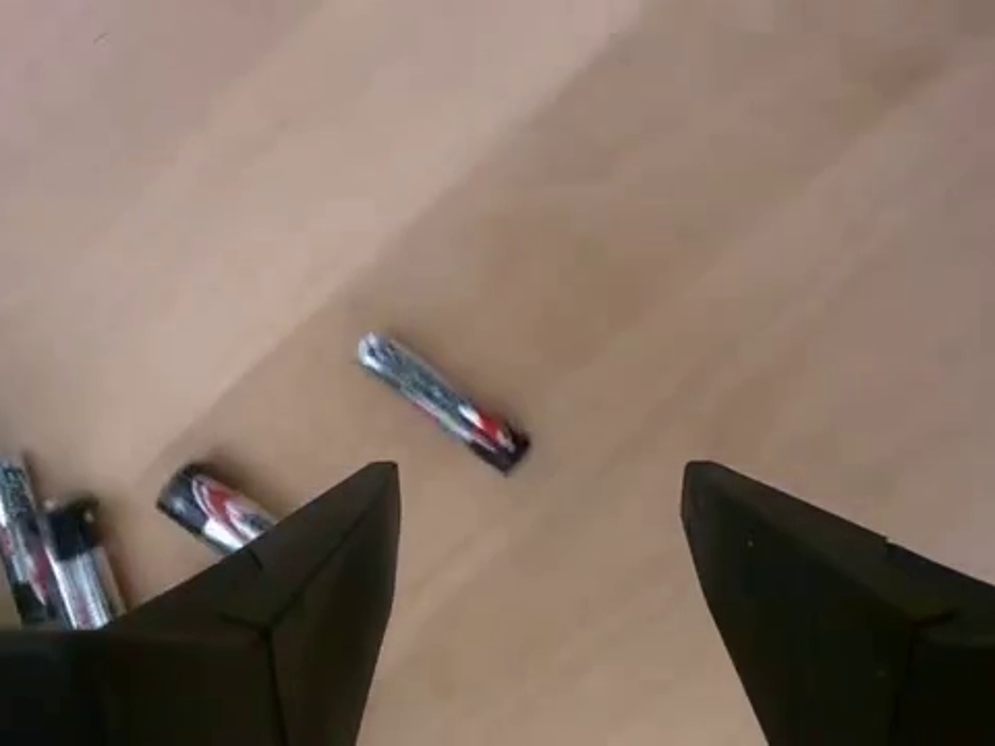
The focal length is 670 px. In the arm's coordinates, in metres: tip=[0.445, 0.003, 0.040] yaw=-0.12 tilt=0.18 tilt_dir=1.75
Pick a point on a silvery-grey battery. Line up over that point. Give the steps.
Silvery-grey battery: at (81, 566)
Where the gripper would land: (537, 437)
Error right in the image ~ -0.106 m
Error up in the image ~ -0.032 m
Image right, in the arm's axes = (cos(yaw), sin(yaw)) = (cos(-0.12), sin(-0.12)) = (0.993, -0.120)
Image up, in the arm's axes = (-sin(yaw), cos(yaw)) = (0.120, 0.993)
Move = error right * image right + error up * image up = -0.106 * (0.993, -0.120) + (-0.032) * (0.120, 0.993) = (-0.109, -0.019) m
Goal = tip + move = (0.445, 0.003) + (-0.109, -0.019) = (0.336, -0.016) m
Length of the move = sqrt((-0.109)**2 + (-0.019)**2) = 0.111 m
Lined up to begin with (within 0.02 m)? 0.111 >= 0.02, so no
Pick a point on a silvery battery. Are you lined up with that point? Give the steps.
Silvery battery: at (200, 504)
Where the gripper would land: (537, 437)
Error right in the image ~ -0.074 m
Error up in the image ~ -0.015 m
Image right, in the arm's axes = (cos(yaw), sin(yaw)) = (cos(-0.12), sin(-0.12)) = (0.993, -0.120)
Image up, in the arm's axes = (-sin(yaw), cos(yaw)) = (0.120, 0.993)
Move = error right * image right + error up * image up = -0.074 * (0.993, -0.120) + (-0.015) * (0.120, 0.993) = (-0.075, -0.006) m
Goal = tip + move = (0.445, 0.003) + (-0.075, -0.006) = (0.370, -0.003) m
Length of the move = sqrt((-0.075)**2 + (-0.006)**2) = 0.075 m
Lined up (within 0.02 m)? 0.075 >= 0.02, so no
